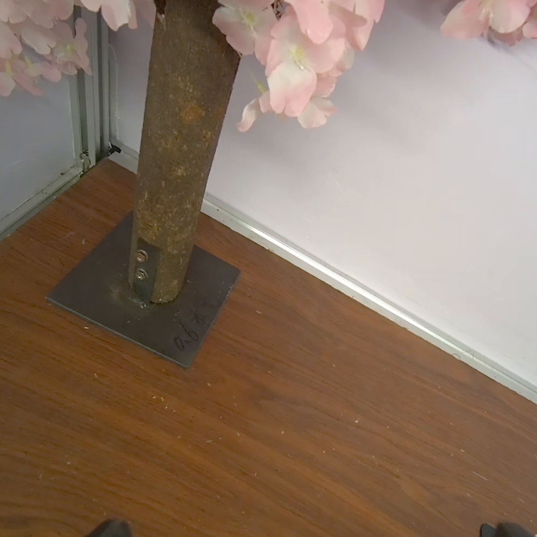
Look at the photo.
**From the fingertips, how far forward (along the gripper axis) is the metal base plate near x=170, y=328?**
0.269m.

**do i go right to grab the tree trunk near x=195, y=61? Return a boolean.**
False

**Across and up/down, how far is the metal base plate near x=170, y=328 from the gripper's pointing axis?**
0.144m left, 0.090m down.

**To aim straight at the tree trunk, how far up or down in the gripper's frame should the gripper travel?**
0.117m up.

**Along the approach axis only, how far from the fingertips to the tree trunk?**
0.188m.

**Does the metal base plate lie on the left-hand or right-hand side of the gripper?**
Left.

